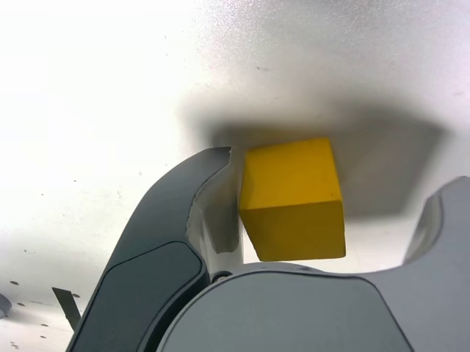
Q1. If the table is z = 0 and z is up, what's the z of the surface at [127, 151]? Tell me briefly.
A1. Its height is 0 mm.

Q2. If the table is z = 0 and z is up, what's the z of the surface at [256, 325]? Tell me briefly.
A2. Its height is 95 mm.

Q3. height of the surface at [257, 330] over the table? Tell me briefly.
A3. It's 96 mm up.

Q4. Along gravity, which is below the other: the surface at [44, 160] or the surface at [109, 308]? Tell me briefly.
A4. It's the surface at [44, 160].

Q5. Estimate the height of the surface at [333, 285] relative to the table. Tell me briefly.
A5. It's 86 mm up.

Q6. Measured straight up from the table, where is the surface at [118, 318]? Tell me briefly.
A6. It's 94 mm up.

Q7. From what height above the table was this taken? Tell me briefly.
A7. The camera is at 114 mm.

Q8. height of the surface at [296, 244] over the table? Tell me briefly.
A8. It's 43 mm up.

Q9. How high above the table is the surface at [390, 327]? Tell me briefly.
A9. Its height is 93 mm.

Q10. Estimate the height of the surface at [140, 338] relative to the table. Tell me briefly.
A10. It's 97 mm up.

